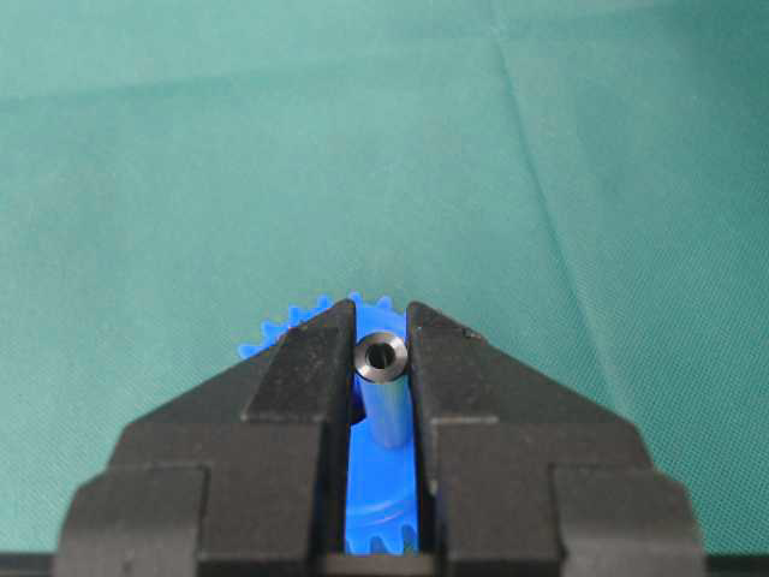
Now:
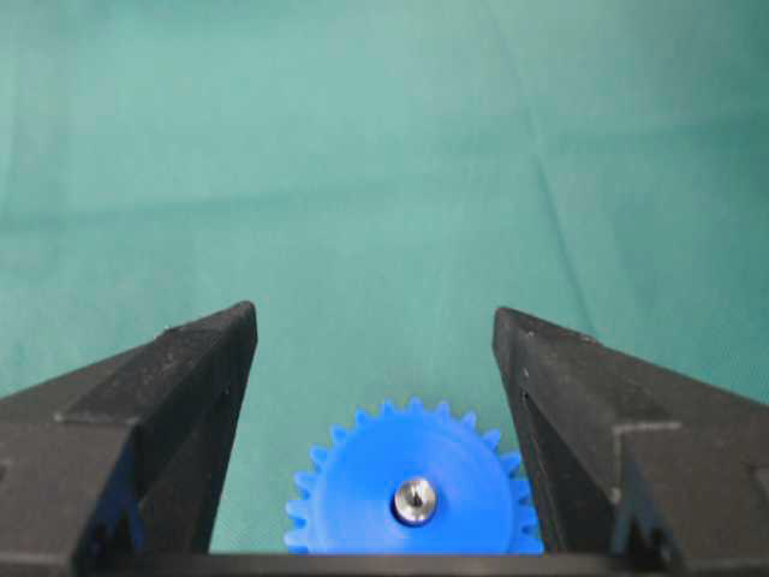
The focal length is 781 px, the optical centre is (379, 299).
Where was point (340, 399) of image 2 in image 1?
[279, 297]
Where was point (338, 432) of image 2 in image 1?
[270, 325]
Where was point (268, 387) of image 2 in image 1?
[201, 285]
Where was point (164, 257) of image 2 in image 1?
[87, 147]
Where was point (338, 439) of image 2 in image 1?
[270, 333]
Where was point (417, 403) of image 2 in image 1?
[358, 295]
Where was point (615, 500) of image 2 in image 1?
on the gripper
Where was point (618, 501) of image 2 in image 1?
on the gripper
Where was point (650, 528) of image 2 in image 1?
on the gripper
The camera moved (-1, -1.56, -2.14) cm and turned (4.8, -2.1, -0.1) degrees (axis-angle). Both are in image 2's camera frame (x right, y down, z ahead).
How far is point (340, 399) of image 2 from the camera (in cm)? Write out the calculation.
Match in image 1: (279, 297)
Lens distortion: small
With the camera's turn undone = (279, 297) rotated by (-4.8, 2.1, 0.1) degrees = (308, 362)
Shift in y = 362 - 399 = -37 px
Pixels from centre = 362 - 299 = 63 px
Depth = (focal length * move down - pixels from centre * move ahead) / shift = (781 * (-1.56) - 63 * (-2.14)) / (-37) = (-1218.36 - (-134.82)) / (-37) = -1083.54 / (-37) = 29.3 cm
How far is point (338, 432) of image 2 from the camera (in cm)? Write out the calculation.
Match in image 1: (270, 325)
Lens distortion: small
With the camera's turn undone = (270, 325) rotated by (-4.8, 2.1, 0.1) degrees = (298, 390)
Shift in y = 390 - 432 = -42 px
Pixels from centre = 390 - 299 = 91 px
Depth = (focal length * move down - pixels from centre * move ahead) / shift = (781 * (-1.56) - 91 * (-2.14)) / (-42) = (-1218.36 - (-194.74)) / (-42) = -1023.62 / (-42) = 24.4 cm
